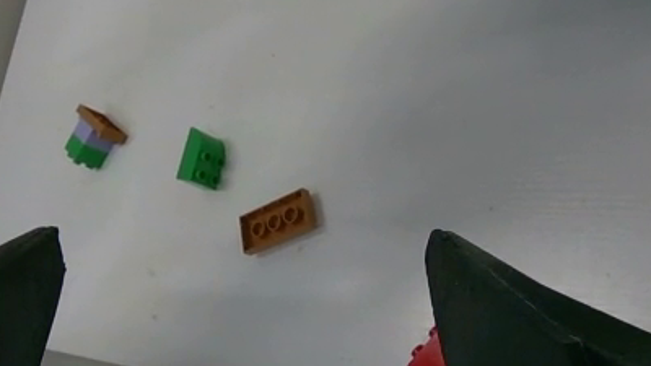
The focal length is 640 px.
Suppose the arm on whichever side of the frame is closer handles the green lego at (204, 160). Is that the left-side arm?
Yes
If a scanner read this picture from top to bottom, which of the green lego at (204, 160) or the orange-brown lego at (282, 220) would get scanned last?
The orange-brown lego
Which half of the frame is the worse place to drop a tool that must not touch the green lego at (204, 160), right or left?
Left
